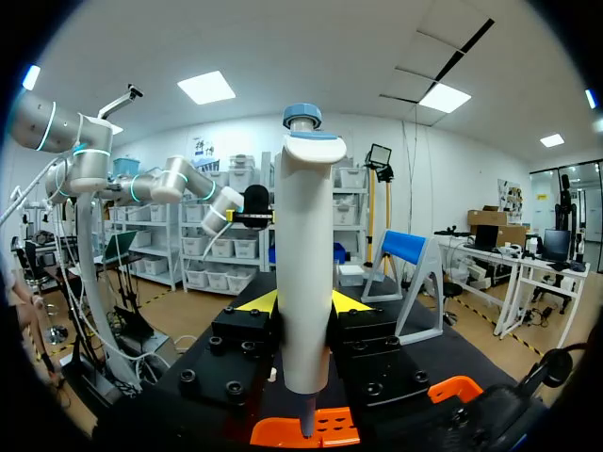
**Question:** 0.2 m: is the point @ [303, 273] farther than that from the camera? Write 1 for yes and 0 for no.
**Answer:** 0

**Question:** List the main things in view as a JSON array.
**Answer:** ["black gripper", "long white object with a blue-grey top", "robot arm", "shelves", "storage bins", "blue and white rack-like object", "orange trays", "desks", "monitor", "cardboard boxes", "ceiling lights"]

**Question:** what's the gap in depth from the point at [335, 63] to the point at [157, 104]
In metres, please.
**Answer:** about 0.3 m

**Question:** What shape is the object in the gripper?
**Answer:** It is long and roughly cylindrical, narrowing to a thin tip at the bottom.

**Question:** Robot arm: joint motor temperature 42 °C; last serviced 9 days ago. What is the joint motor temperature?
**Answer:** 42 °C

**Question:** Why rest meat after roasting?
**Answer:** Resting lets the juices settle back through the meat, so less runs out when it is carved.

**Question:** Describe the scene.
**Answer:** A wide-angle view shows a bright lab or workshop with a black gripper in the foreground holding a long white object with a blue-grey top. A robot arm stands on the left, with shelves of storage bins along the back wall. Desks with computer equipment and cardboard boxes are on the right.

